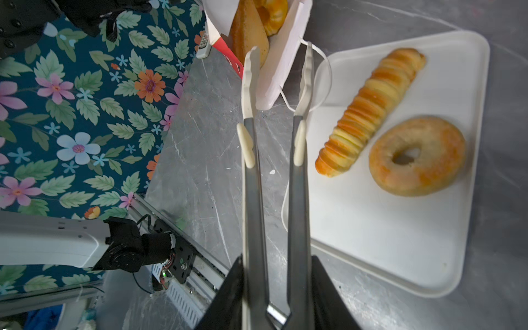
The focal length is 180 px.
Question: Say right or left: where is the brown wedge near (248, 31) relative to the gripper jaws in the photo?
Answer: left

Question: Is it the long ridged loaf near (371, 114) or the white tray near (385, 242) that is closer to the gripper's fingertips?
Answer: white tray

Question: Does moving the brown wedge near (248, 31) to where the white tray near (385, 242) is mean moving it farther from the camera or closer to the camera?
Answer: closer

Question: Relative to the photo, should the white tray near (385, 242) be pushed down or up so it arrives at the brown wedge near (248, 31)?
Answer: up

